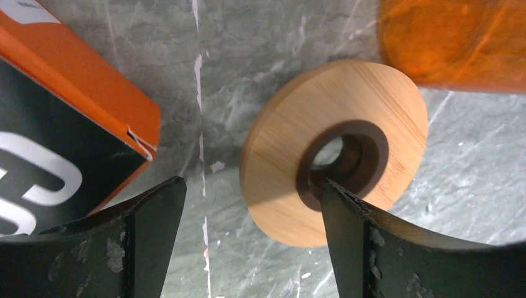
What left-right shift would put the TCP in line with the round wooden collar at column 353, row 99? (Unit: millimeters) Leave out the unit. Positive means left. -52
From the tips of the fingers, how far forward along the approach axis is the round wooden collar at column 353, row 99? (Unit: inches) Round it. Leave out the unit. 1
